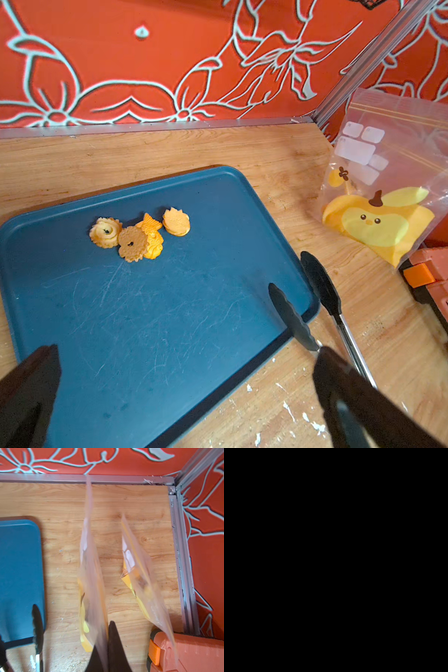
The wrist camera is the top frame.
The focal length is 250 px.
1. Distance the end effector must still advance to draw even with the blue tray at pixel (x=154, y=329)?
approximately 13.9 centimeters
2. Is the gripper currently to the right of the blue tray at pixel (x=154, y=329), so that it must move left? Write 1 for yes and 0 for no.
1
